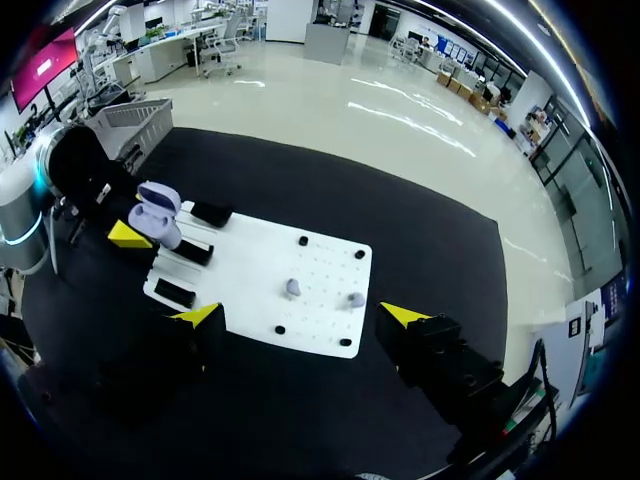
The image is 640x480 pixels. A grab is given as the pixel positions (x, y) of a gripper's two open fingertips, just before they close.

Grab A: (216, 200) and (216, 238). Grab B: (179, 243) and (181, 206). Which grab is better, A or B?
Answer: A

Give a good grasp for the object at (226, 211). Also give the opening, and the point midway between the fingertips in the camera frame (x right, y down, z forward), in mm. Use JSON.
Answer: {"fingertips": [[206, 237], [223, 202]], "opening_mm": 61, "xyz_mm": [-130, -20, 277]}

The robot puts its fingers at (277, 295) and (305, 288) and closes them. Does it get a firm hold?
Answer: Yes

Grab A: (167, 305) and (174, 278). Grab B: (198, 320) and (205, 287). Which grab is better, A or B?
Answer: A

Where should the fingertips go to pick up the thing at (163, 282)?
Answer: [[173, 310], [182, 279]]

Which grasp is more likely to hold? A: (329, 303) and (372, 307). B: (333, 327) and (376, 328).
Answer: A

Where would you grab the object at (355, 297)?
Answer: [[334, 294], [370, 310]]

